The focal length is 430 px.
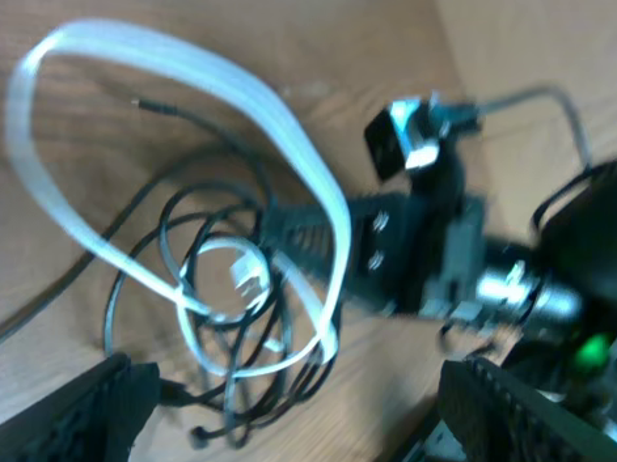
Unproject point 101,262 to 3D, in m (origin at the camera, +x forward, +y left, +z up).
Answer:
(0.301, 0.148, -0.022)

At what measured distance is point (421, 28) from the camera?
78.0 centimetres

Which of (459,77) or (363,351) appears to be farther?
(459,77)

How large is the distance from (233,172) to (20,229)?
185mm

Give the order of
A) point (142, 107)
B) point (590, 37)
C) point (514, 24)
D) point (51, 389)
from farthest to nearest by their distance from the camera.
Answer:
point (514, 24), point (590, 37), point (142, 107), point (51, 389)

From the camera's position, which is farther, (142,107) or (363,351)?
(363,351)

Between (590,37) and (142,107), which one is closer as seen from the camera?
(142,107)

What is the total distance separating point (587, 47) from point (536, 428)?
860 mm

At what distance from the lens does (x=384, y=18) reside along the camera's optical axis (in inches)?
27.01

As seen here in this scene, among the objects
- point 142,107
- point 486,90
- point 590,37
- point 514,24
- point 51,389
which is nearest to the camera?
point 51,389

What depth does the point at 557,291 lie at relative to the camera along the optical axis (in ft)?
0.756

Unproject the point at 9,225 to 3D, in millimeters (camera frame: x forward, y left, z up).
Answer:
(265, 190, 3)

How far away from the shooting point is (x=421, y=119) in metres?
0.248

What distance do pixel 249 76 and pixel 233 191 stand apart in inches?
5.23

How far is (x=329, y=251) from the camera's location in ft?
0.730

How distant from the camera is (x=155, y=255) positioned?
0.330 m

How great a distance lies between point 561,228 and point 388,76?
490mm

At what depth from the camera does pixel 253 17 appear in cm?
46.5

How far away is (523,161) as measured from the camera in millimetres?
835

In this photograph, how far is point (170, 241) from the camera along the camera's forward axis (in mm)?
342

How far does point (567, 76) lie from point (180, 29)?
0.687 meters

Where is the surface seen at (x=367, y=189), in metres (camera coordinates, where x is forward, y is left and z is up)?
(0.553, -0.076, 0.054)

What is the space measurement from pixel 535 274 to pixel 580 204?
0.042 meters
